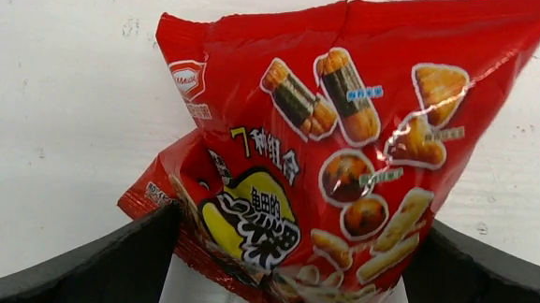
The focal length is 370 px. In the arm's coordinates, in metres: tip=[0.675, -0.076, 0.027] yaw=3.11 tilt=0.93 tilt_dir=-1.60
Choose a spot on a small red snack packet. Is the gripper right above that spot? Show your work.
Small red snack packet: pixel (346, 156)
Spot straight below the gripper: (285, 209)
Error right in the picture ≈ 0.014 m
Error up in the picture ≈ 0.016 m
Picture right, in the arm's axes = (cos(yaw), sin(yaw)) = (cos(3.11), sin(3.11)) = (-1.000, 0.032)
Picture up, in the arm's axes = (-sin(yaw), cos(yaw)) = (-0.032, -1.000)
Move = error right * picture right + error up * picture up = 0.014 * (-1.000, 0.032) + 0.016 * (-0.032, -1.000) = (-0.015, -0.016) m
New position = tip + move = (0.675, -0.076) + (-0.015, -0.016) = (0.660, -0.092) m
Length of the move = sqrt((-0.015)^2 + (-0.016)^2) = 0.022 m
Lined up (within 0.02 m)? 0.022 >= 0.02, so no
